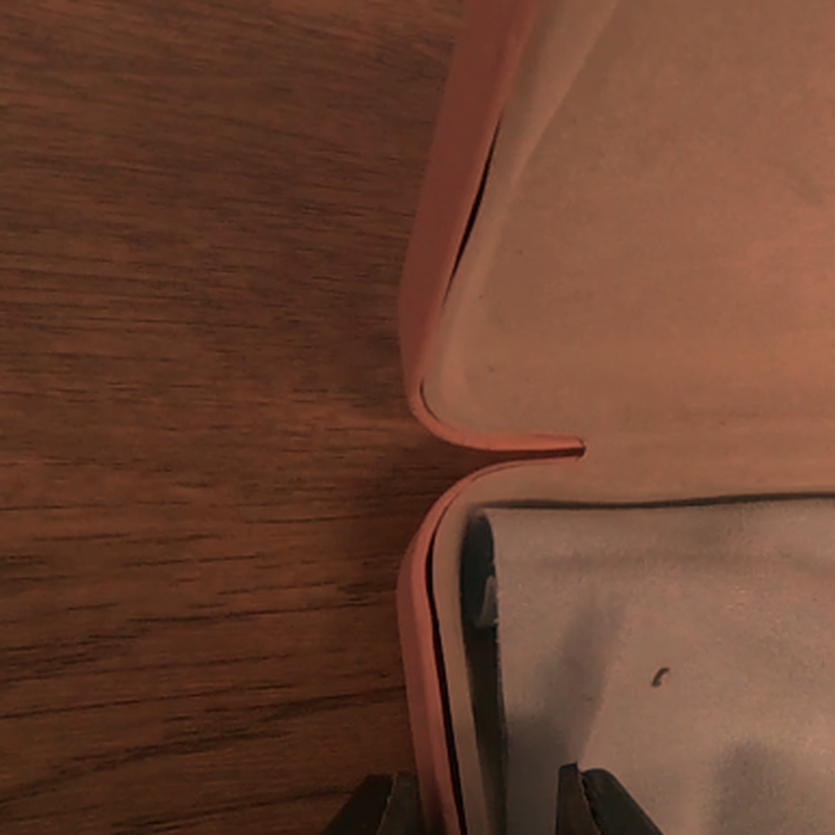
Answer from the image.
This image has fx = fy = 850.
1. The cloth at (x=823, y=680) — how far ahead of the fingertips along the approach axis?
1.9 cm
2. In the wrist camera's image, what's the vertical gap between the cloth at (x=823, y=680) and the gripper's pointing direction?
Up: 0.5 cm
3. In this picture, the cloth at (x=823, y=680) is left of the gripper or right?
Right
